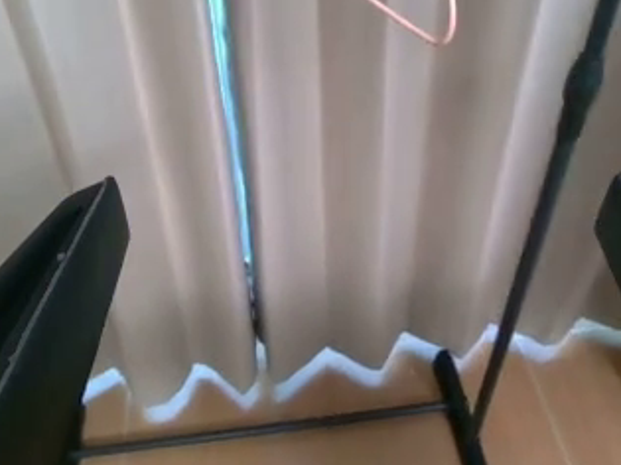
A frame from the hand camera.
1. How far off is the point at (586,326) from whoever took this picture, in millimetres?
Roughly 1415 millimetres.
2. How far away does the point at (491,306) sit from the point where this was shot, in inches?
It's 50.9 inches away.
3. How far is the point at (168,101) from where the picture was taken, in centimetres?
The depth is 87.0 centimetres.
